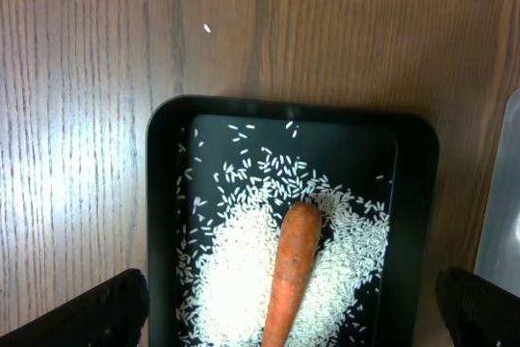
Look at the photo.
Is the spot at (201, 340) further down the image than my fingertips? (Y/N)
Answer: Y
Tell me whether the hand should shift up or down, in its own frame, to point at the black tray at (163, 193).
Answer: Down
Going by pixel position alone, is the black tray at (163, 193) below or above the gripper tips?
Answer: Above
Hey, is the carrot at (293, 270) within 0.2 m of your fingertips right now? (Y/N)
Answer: Y
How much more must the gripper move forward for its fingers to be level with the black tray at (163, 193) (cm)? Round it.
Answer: Approximately 11 cm
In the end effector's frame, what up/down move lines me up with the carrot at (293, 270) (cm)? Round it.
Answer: 9 cm down
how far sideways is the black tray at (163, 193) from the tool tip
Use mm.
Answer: 83 mm to the left
